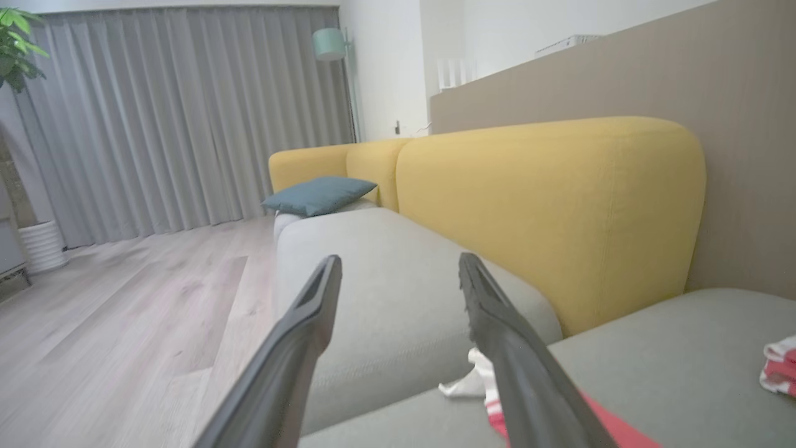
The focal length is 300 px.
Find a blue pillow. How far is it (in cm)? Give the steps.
Location: (313, 198)
Opposite edges: (275, 210), (368, 181)
Span in the image = √((368 - 275)² + (210 - 181)²) = 97 px
Real span ≈ 52.5 cm
Depth = focal length × real span / span in the image = 300 × 52.5 / 97 = 162.4 cm
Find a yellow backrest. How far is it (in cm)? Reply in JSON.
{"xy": [564, 196], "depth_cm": 60.1}
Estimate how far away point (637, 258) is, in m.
0.567
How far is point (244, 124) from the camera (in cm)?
314.0
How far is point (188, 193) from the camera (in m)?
3.099
